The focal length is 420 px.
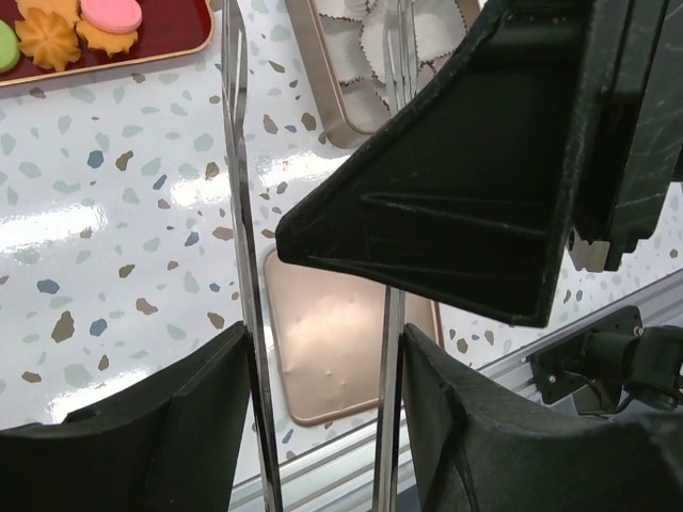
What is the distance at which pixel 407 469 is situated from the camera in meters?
0.46

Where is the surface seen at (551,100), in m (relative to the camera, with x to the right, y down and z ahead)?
(0.043, -0.033, 0.087)

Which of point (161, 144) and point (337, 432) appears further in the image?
point (337, 432)

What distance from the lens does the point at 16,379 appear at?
33.6 centimetres

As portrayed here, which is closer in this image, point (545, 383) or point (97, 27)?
point (97, 27)

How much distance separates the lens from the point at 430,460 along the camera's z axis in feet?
0.31

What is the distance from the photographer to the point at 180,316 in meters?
0.38

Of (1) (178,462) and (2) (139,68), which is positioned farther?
(2) (139,68)

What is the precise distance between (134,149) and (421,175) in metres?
0.34

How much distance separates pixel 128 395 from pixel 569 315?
0.58 meters

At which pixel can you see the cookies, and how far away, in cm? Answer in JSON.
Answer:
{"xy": [48, 41], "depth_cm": 32.4}

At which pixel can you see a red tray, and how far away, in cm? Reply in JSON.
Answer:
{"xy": [172, 26], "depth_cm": 37.3}

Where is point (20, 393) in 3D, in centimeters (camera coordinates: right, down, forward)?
(-26.9, 11.0, 33.8)

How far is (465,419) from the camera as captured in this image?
69 millimetres

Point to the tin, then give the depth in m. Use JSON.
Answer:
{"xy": [318, 86], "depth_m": 0.406}

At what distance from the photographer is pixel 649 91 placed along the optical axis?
0.275 feet

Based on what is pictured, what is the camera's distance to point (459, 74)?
89 mm

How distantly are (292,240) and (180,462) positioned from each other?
0.07m

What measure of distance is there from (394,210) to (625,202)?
55mm

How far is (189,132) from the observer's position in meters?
0.38
